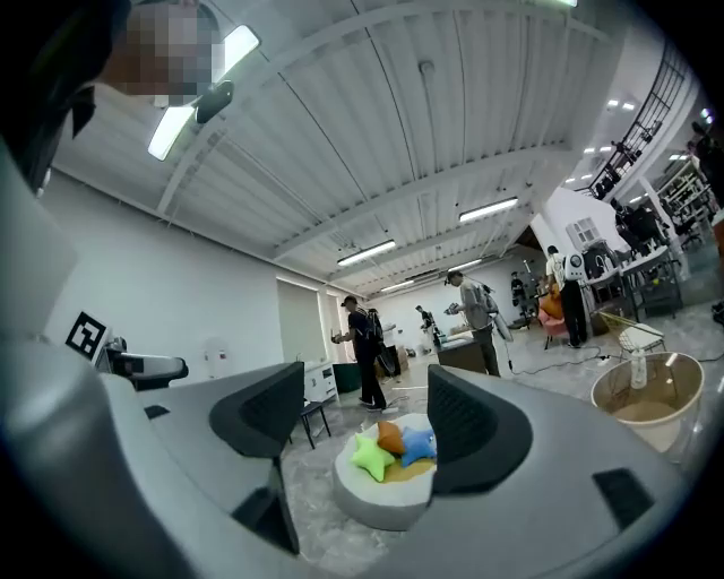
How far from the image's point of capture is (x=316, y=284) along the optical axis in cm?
432.8

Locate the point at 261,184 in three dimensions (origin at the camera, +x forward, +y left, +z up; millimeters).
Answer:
(1635, 1174, 1148)

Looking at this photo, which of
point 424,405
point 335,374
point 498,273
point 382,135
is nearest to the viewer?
point 382,135

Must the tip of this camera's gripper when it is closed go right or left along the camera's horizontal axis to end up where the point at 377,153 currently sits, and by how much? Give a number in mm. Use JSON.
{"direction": "right", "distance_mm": 153}

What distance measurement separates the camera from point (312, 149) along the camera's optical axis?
4.686 ft

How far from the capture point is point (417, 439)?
0.897 m

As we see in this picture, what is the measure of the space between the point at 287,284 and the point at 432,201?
10.622 ft

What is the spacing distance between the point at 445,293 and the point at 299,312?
4147 mm

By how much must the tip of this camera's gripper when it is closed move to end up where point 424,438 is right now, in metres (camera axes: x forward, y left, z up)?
(0.789, -0.419, -0.992)

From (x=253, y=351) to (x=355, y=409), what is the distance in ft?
5.685

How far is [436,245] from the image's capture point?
3.692 m

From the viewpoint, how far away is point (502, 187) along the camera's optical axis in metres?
2.301

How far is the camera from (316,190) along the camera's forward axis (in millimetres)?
1945

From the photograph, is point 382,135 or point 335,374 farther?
point 335,374

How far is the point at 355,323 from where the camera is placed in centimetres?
211.0

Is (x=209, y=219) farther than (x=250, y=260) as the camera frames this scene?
No

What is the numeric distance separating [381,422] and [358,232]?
9.194 ft

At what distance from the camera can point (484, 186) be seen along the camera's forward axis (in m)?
2.291

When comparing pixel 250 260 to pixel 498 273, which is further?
pixel 498 273

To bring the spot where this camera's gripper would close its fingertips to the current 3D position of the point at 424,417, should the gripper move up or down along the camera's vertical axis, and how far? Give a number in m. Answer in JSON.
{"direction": "down", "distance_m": 1.035}

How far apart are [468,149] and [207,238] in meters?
3.728

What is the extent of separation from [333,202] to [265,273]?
1.749 meters

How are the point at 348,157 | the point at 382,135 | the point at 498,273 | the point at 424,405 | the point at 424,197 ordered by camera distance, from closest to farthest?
the point at 382,135
the point at 348,157
the point at 424,405
the point at 424,197
the point at 498,273

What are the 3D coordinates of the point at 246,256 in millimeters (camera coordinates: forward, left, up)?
(2519, 1975, 478)

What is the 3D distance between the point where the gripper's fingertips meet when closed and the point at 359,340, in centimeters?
211.8

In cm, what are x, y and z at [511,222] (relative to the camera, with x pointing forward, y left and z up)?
(343.2, -378.0, 159.9)

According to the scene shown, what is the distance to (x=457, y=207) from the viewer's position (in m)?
2.799
